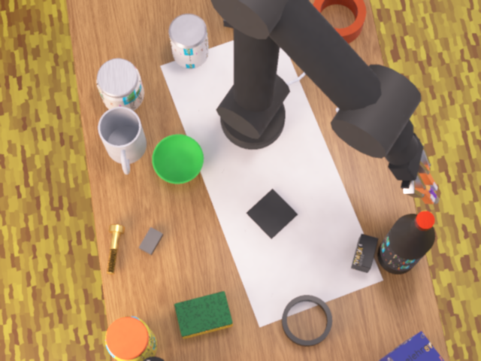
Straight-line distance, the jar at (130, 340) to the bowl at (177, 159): 0.40 m.
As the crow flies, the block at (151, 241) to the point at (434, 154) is 1.22 m.
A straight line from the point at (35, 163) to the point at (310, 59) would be 1.57 m long.
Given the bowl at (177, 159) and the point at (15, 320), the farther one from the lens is the point at (15, 320).
